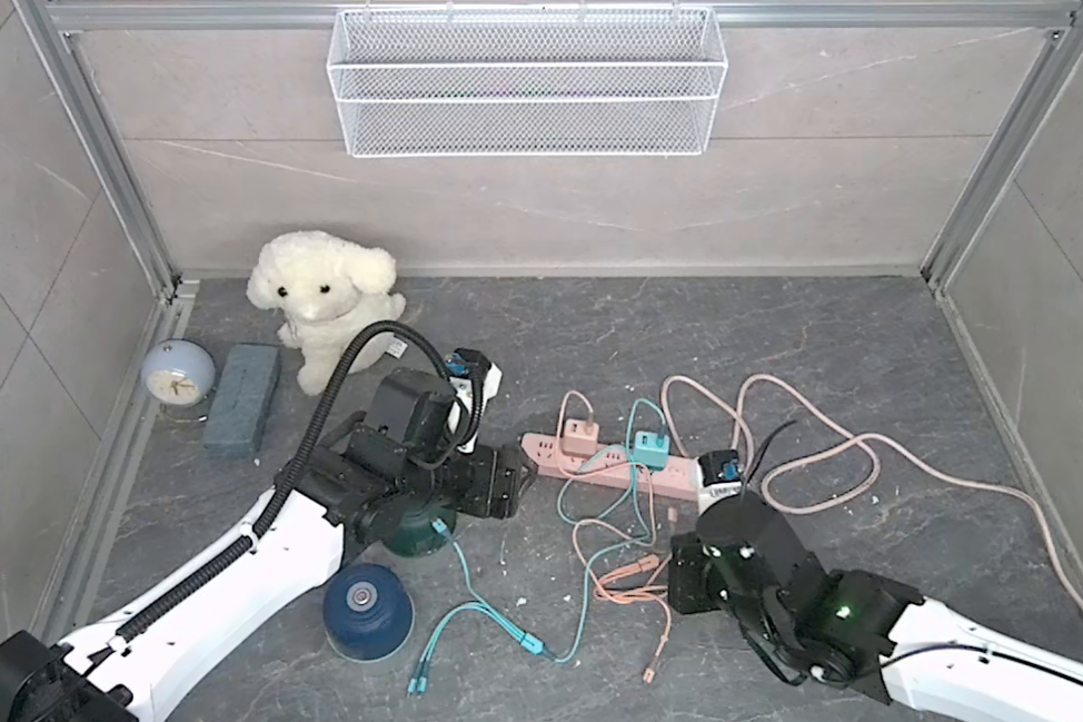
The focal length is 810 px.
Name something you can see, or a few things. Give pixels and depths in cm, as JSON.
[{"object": "blue meat grinder", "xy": [367, 613], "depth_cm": 78.7}, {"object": "teal charging cable", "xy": [532, 644], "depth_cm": 86.8}, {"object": "green meat grinder", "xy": [409, 532], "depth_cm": 84.6}, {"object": "pink charger plug", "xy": [580, 437], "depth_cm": 96.8}, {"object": "small globe ball", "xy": [181, 372], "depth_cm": 102.8}, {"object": "grey blue sponge block", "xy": [244, 387], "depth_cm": 106.4}]
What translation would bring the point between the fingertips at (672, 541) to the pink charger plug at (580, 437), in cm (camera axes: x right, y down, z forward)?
-8.4, -9.3, 12.4
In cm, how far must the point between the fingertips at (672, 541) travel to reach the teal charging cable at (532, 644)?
18.8
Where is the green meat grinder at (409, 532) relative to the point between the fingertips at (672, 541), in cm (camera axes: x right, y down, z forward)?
-27.4, -0.9, 0.2
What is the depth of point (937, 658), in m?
0.538
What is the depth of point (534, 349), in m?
1.145
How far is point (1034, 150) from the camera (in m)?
1.065
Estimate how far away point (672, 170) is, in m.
1.130
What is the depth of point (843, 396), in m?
1.093
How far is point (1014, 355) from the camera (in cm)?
111.0
